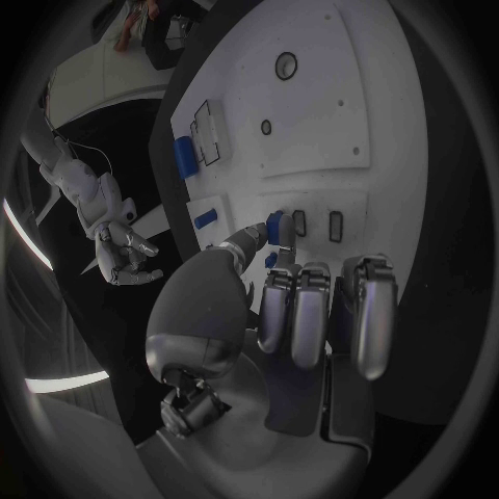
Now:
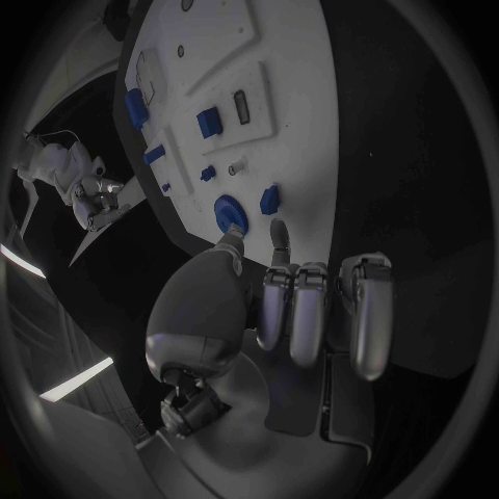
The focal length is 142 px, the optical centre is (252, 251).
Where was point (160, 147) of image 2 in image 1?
[212, 211]
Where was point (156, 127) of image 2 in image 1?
[207, 186]
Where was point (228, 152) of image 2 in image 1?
[300, 252]
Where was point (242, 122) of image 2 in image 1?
[331, 240]
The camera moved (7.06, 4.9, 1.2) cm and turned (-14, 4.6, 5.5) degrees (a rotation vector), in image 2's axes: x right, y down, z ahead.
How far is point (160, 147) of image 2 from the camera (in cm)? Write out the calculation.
Match in image 1: (212, 211)
Lens distortion: too large to triangulate
Depth by eye ≈ 19.1 cm
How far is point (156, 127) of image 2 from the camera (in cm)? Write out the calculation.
Match in image 1: (207, 186)
Lens distortion: too large to triangulate
Depth by eye ≈ 19.4 cm
